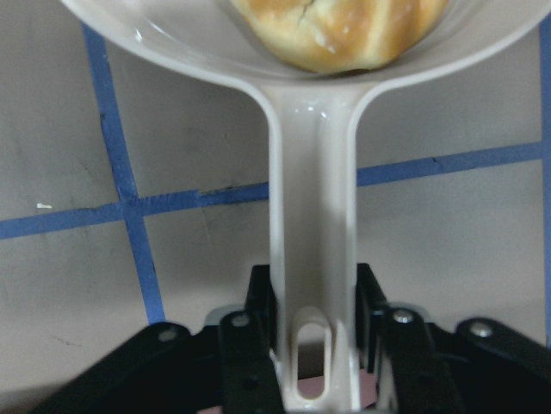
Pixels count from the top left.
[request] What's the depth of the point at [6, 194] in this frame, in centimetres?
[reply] Roughly 21 centimetres.
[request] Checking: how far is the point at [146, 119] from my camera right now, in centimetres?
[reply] 21 centimetres, roughly.
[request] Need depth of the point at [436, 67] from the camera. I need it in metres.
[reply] About 0.15 metres from the camera.
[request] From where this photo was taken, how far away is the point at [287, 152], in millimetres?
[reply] 147 millimetres, roughly.
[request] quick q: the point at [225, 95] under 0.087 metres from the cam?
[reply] nope
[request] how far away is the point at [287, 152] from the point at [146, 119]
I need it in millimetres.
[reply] They're about 104 millimetres apart.
